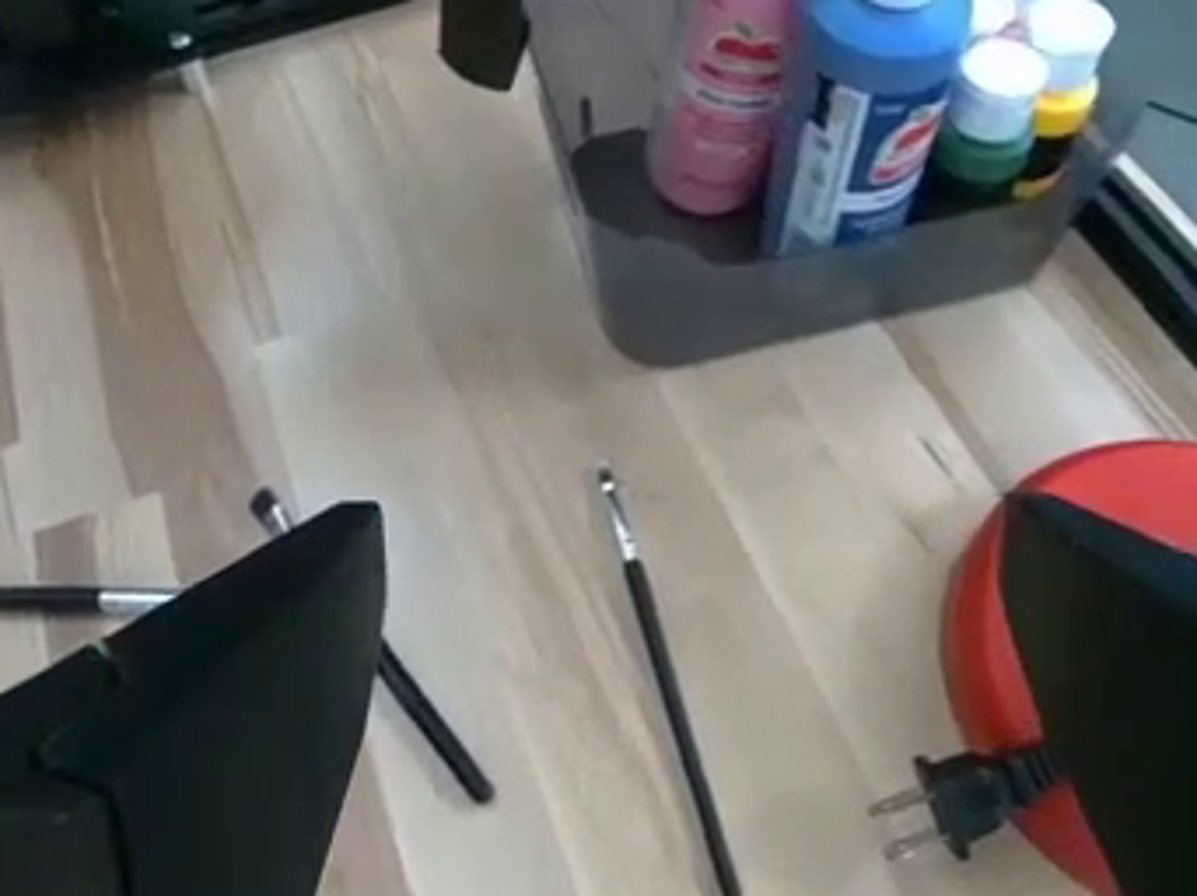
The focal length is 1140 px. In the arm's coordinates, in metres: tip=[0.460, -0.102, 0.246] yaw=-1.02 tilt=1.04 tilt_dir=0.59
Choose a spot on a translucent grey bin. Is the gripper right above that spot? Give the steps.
Translucent grey bin: pixel (845, 271)
Spot straight below the gripper: below the image
Gap right in the image ≈ 0.057 m
Gap up in the image ≈ 0.216 m
Image right, in the arm's axes = (cos(yaw), sin(yaw)) = (cos(-1.02), sin(-1.02)) = (0.523, -0.852)
Image up, in the arm's axes = (-sin(yaw), cos(yaw)) = (0.852, 0.523)
Move = gap right × image right + gap up × image up = 0.057 × (0.523, -0.852) + 0.216 × (0.852, 0.523) = (0.214, 0.064) m
Target = tip + move = (0.460, -0.102) + (0.214, 0.064) = (0.674, -0.038) m
Distance to move = √(0.214² + 0.064²) = 0.223 m
Lined up (within 0.02 m)? 0.223 ≥ 0.02, so no
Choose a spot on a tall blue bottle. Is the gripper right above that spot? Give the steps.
Tall blue bottle: pixel (873, 82)
Spot straight below the gripper: below the image
Gap right in the image ≈ 0.058 m
Gap up in the image ≈ 0.215 m
Image right, in the arm's axes = (cos(yaw), sin(yaw)) = (cos(-1.02), sin(-1.02)) = (0.523, -0.852)
Image up, in the arm's axes = (-sin(yaw), cos(yaw)) = (0.852, 0.523)
Move = gap right × image right + gap up × image up = 0.058 × (0.523, -0.852) + 0.215 × (0.852, 0.523) = (0.214, 0.063) m
Target = tip + move = (0.460, -0.102) + (0.214, 0.063) = (0.674, -0.039) m
Distance to move = √(0.214² + 0.063²) = 0.223 m
Lined up (within 0.02 m)? 0.223 ≥ 0.02, so no
